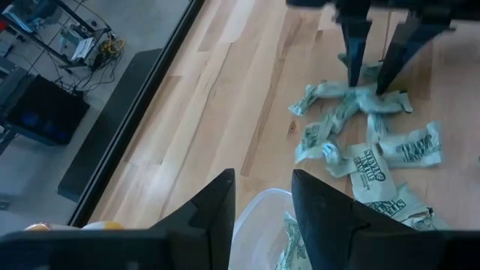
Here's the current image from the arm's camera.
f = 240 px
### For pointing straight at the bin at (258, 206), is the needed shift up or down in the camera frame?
Down

